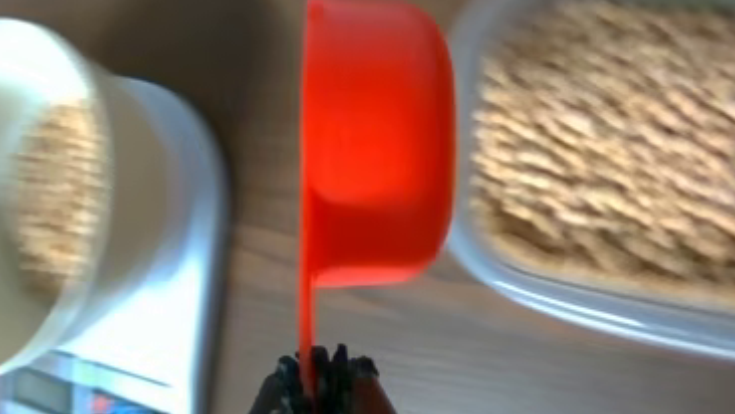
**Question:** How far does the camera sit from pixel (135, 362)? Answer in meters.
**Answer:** 0.346

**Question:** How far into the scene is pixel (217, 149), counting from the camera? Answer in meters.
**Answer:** 0.356

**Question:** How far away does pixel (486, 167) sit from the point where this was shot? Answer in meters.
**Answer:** 0.233

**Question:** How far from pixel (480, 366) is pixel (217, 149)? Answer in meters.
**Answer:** 0.178

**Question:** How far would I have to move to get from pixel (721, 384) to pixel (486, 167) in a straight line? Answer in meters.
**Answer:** 0.122

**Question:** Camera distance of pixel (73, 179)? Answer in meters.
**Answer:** 0.341

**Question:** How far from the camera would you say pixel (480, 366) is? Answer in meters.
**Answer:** 0.292

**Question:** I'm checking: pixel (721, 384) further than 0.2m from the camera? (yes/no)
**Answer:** Yes.

